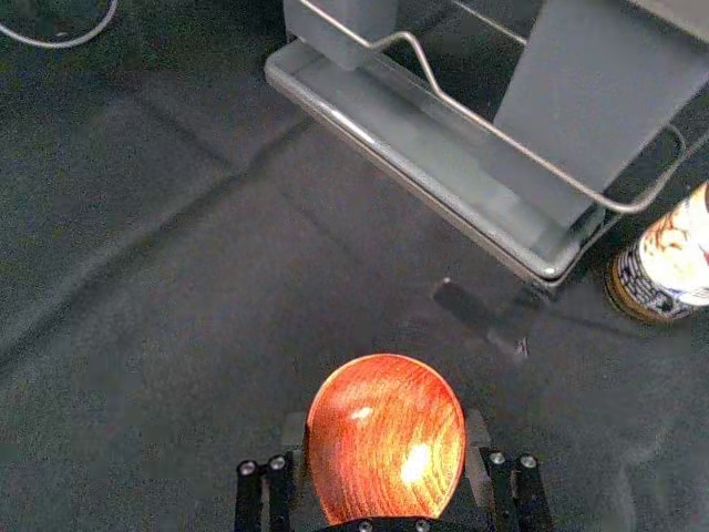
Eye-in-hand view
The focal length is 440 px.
Query: So which is further, pixel [119, 48] or pixel [517, 480]?
A) pixel [517, 480] B) pixel [119, 48]
Result: B
Query: So which is further, pixel [160, 345] or pixel [568, 135]?
A) pixel [568, 135] B) pixel [160, 345]
Result: B
Query: So which is further, pixel [371, 61] or pixel [419, 298]?
A) pixel [371, 61] B) pixel [419, 298]
Result: A
Query: Give me the depth of pixel [641, 220].
A) 10.9 inches B) 26.5 inches C) 41.4 inches D) 17.0 inches
Result: A
Query: Measure pixel [419, 298] to pixel [119, 48], straight line.
A) 11.3 inches B) 22.8 inches C) 46.2 inches
Result: A
